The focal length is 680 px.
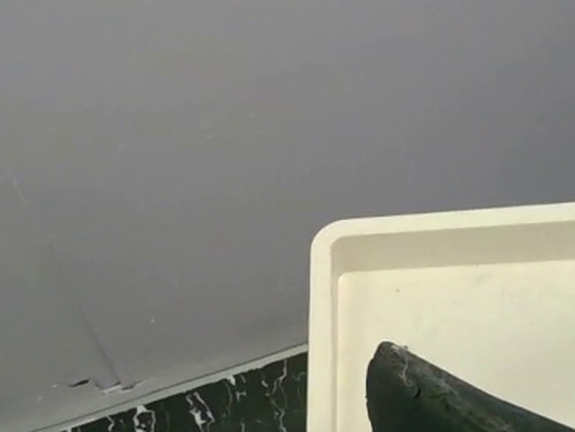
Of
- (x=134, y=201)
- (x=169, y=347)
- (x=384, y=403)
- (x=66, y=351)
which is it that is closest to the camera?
(x=384, y=403)

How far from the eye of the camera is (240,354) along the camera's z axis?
28.98 inches

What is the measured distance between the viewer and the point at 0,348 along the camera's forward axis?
0.635 m

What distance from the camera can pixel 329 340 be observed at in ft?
1.404

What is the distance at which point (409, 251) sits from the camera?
0.475 meters

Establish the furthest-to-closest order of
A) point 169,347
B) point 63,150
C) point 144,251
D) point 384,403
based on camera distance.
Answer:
1. point 169,347
2. point 144,251
3. point 63,150
4. point 384,403

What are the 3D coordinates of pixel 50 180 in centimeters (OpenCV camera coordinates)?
(-19.5, -3.0, 53.7)

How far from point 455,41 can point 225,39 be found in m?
0.194

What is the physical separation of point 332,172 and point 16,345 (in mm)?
353

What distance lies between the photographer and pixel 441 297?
46.6 centimetres

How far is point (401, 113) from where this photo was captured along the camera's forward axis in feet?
2.006

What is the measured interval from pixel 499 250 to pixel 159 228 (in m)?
0.287

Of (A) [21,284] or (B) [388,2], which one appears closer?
(B) [388,2]

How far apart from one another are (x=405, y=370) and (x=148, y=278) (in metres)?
0.538

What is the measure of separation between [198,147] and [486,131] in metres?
0.271

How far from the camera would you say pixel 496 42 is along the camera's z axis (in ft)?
1.963

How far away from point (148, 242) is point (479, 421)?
537mm

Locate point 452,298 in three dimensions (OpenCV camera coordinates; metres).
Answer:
(0.106, 0.055, 0.464)

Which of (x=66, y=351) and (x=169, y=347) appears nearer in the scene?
(x=66, y=351)

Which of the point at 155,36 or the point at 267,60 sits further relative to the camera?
the point at 267,60

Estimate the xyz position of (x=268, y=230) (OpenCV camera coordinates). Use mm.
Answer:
(-20, 14, 649)

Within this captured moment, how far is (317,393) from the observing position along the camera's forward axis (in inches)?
16.21

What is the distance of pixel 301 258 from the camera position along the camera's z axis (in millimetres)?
685
